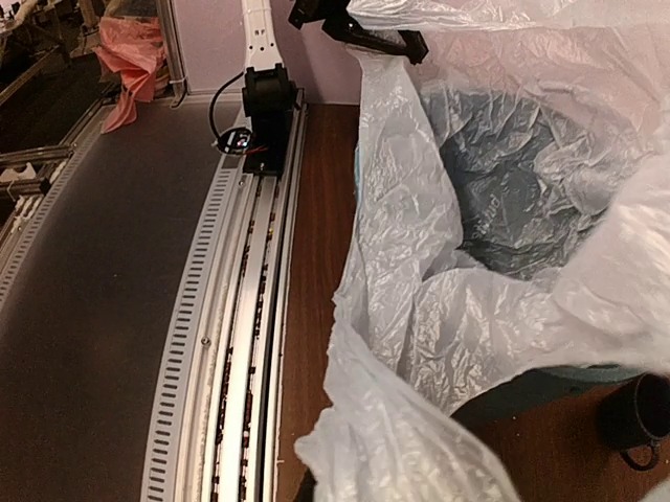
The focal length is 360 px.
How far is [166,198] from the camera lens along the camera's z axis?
536 mm

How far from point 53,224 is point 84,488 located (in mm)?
446

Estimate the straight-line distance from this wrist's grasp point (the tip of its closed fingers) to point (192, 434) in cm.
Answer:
32.4

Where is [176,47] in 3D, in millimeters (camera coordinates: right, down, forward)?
(-369, -453, 653)

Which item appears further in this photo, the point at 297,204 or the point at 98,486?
the point at 297,204

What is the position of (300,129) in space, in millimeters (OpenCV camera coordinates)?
(-77, -236, 672)

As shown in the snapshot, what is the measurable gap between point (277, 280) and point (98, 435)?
0.307 m

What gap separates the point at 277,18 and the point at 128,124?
405 mm

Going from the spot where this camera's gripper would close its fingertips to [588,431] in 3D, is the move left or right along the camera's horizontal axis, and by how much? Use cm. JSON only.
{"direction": "right", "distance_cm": 32.0}

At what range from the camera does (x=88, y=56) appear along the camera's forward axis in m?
0.902

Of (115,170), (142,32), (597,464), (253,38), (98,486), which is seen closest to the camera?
(98,486)

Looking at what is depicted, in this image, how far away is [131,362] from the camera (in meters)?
0.370

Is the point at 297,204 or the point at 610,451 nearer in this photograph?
the point at 610,451

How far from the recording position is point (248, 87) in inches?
19.70

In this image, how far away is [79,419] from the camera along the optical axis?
0.313 meters

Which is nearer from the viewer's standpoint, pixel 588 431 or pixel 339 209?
pixel 588 431

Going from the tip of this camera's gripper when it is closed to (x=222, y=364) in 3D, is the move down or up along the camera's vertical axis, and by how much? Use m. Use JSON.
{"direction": "down", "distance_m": 0.080}

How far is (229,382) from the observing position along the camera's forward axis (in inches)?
14.64

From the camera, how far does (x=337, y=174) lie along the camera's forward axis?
59.3 cm

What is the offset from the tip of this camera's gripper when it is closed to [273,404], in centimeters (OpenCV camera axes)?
(-7.5, 11.7, 27.0)

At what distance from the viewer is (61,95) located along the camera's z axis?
2.090 metres

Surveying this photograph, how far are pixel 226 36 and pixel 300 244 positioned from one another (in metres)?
0.517

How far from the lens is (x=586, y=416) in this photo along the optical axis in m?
0.351

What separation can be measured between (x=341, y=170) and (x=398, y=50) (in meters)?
0.345

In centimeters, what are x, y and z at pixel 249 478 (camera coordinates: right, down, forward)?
(-9.4, 24.0, 30.9)

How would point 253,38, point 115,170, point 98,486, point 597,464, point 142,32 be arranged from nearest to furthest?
point 98,486 → point 597,464 → point 253,38 → point 115,170 → point 142,32

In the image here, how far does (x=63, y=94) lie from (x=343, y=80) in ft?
9.172
